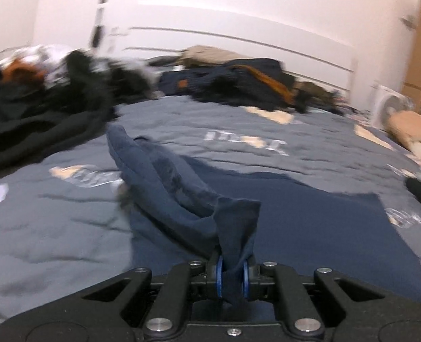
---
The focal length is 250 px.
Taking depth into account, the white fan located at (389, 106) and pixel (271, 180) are one hundred seventy-six centimetres apart.
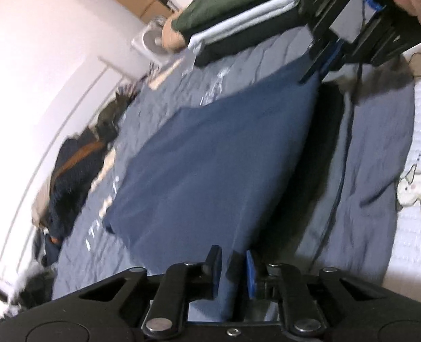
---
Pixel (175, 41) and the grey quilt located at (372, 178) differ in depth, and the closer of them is the grey quilt located at (372, 178).
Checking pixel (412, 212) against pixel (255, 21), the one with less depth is pixel (412, 212).
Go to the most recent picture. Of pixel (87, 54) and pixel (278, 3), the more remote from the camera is pixel (87, 54).
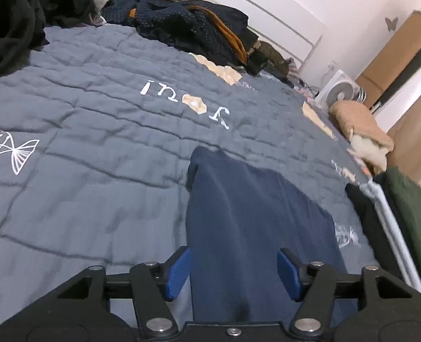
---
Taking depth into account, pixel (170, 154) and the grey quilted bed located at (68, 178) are fifteen centimetres apart.
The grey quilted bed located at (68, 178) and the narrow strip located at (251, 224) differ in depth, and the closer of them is the grey quilted bed.
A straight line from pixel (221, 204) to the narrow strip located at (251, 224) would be four centimetres long.
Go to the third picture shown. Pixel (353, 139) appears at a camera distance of one hundred forty centimetres.
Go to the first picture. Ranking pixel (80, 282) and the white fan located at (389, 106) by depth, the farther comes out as the white fan located at (389, 106).
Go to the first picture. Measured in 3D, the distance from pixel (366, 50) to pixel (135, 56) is one hundred eighty-four centimetres.
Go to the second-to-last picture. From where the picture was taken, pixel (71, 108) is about one hundred sixty-nine centimetres away.
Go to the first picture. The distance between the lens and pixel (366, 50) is one hundred sixty-one centimetres.
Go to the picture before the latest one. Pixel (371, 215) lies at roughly fourteen centimetres from the camera.
